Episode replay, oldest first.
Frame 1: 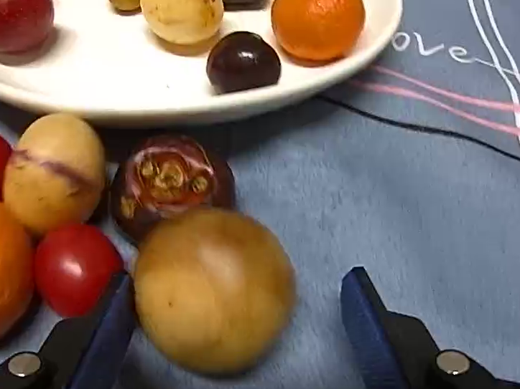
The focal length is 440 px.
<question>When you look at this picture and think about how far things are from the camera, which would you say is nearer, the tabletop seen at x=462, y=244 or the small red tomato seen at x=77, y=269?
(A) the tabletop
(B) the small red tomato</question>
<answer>B</answer>
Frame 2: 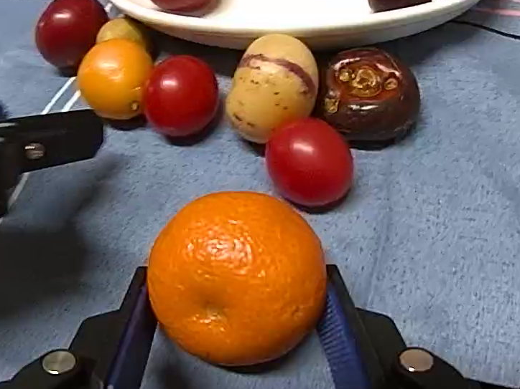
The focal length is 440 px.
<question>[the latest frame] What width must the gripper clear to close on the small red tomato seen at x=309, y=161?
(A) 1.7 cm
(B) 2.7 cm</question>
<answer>B</answer>
